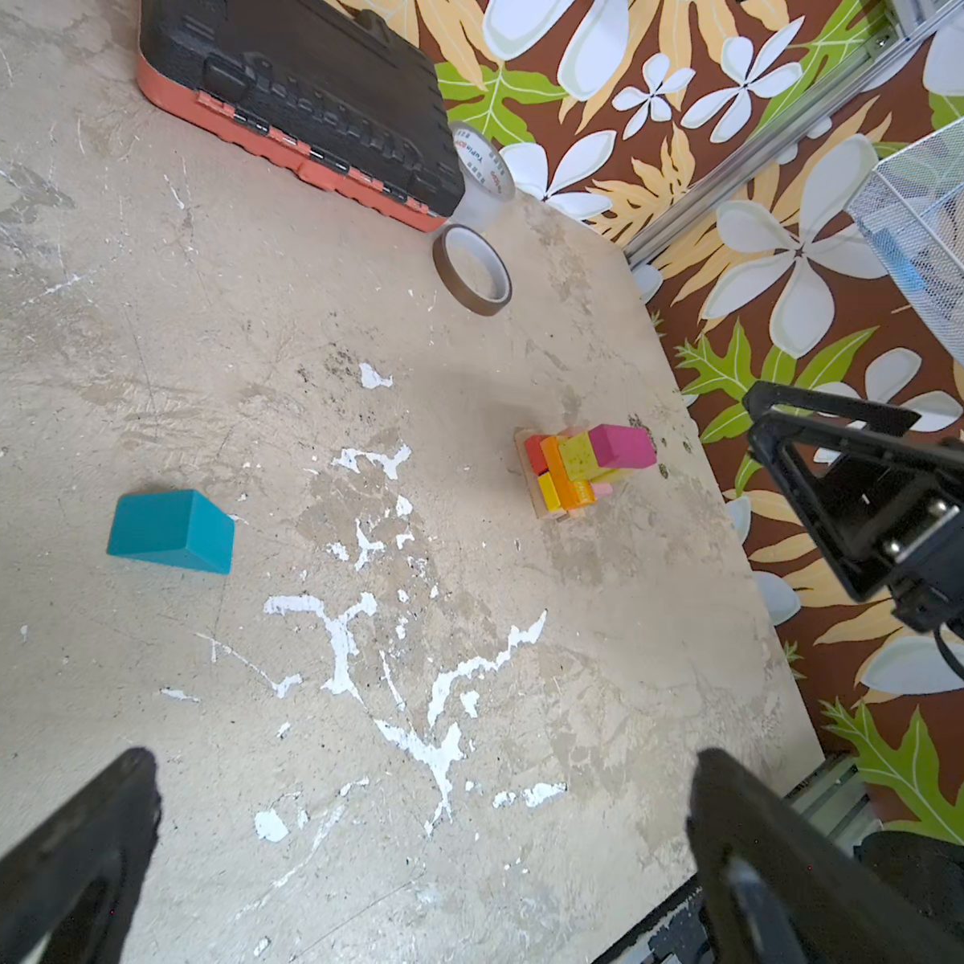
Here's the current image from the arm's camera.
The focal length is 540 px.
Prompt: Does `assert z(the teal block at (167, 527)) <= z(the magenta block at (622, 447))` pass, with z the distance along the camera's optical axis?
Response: yes

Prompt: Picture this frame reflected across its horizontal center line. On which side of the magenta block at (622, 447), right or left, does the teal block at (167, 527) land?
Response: left

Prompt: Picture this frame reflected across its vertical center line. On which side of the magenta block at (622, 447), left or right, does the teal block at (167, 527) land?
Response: right

